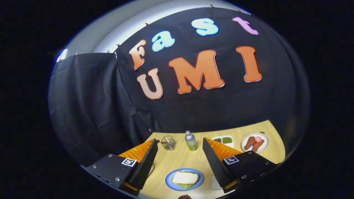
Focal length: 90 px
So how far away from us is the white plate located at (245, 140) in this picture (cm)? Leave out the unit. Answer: 42.8
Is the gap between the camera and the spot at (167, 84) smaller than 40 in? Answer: yes
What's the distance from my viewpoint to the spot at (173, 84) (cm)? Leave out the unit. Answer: 69.9
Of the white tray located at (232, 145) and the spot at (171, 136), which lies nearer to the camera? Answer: white tray located at (232, 145)
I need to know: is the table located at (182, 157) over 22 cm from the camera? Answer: yes
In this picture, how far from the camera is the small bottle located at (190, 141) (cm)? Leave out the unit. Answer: 49.6
